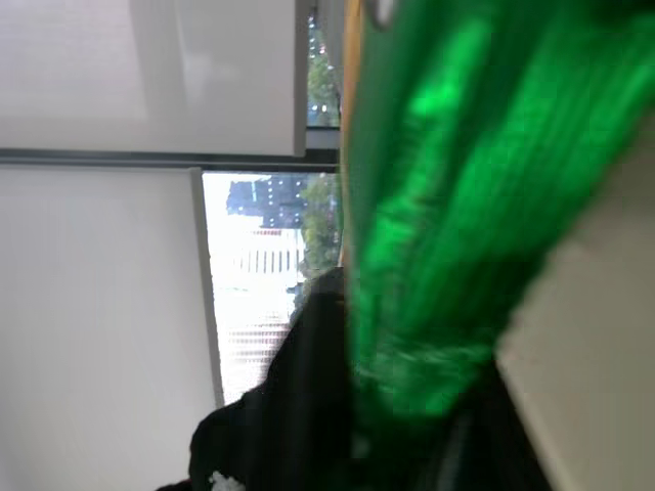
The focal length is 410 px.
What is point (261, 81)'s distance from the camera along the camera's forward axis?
886 millimetres

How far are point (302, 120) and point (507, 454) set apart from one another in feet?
3.158

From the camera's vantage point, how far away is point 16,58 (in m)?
0.807

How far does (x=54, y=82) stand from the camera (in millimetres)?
836

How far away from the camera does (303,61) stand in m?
0.876

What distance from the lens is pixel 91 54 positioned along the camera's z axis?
0.818 meters

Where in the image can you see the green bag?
(450,204)

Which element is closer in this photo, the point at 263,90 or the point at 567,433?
the point at 567,433

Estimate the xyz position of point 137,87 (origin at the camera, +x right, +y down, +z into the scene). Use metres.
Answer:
(-0.409, -0.348, 0.860)

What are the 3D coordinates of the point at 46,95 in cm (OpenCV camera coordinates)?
(-59.9, -32.7, 84.7)

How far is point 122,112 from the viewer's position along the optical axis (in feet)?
2.895

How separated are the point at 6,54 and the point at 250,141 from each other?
508 millimetres

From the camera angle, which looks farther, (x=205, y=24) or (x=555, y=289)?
(x=205, y=24)

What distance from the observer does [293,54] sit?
2.828 ft

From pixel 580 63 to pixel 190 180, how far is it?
3.203 ft

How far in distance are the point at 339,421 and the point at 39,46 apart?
3.413 ft

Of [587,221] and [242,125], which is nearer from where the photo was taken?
[587,221]

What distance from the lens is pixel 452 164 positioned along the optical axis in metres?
0.051
